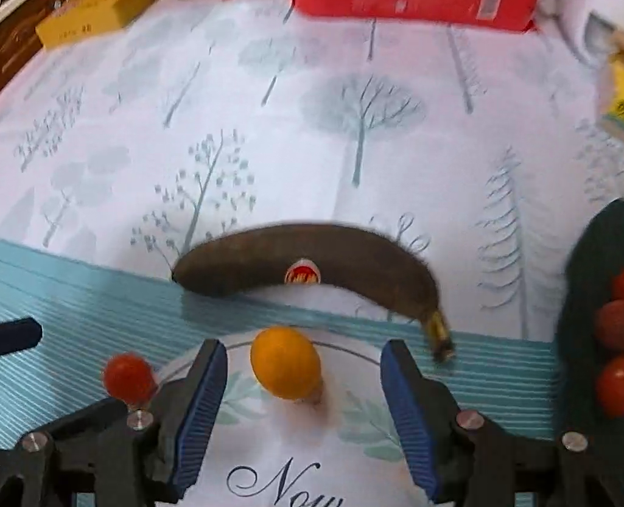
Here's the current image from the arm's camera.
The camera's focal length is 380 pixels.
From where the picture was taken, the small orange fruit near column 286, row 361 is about 0.16 m away.
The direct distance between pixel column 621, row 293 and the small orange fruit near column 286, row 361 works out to 0.20 m.
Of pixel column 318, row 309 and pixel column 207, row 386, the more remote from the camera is pixel column 318, row 309.
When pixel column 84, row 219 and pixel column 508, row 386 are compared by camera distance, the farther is pixel column 84, row 219.
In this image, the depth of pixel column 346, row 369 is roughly 0.18 m.
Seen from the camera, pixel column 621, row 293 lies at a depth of 0.16 m.
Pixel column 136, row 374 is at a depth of 0.16 m.
